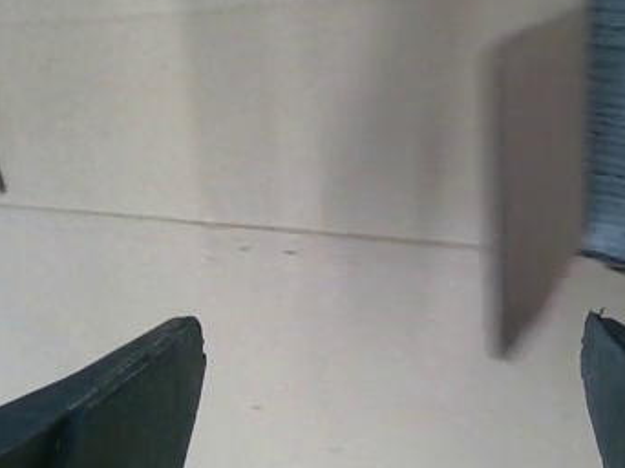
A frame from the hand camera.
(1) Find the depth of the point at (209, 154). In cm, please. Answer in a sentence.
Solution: From the viewpoint of this photo, the point at (209, 154) is 21.3 cm away.
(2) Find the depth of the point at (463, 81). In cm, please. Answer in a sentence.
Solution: From the viewpoint of this photo, the point at (463, 81) is 16.5 cm away.
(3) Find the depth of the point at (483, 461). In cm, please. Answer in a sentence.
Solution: From the viewpoint of this photo, the point at (483, 461) is 20.5 cm away.
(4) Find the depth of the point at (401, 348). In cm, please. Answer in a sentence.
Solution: From the viewpoint of this photo, the point at (401, 348) is 20.4 cm away.
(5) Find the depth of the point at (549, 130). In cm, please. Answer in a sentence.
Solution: From the viewpoint of this photo, the point at (549, 130) is 15.9 cm away.
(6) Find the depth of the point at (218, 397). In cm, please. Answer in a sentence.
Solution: From the viewpoint of this photo, the point at (218, 397) is 25.3 cm away.
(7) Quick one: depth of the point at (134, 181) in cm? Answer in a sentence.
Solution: Relative to the camera, the point at (134, 181) sits at a depth of 23.3 cm.
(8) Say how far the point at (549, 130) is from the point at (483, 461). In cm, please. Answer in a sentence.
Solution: Measured point to point, the point at (549, 130) and the point at (483, 461) are 10.2 cm apart.
